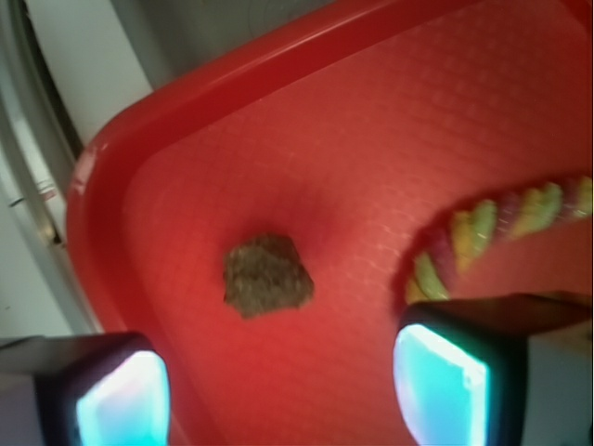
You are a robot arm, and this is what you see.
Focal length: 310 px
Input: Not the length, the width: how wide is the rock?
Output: 1.2 in
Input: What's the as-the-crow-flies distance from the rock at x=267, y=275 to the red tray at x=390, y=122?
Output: 3.2 in
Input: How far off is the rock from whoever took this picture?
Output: 4.4 in
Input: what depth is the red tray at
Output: 5.1 in
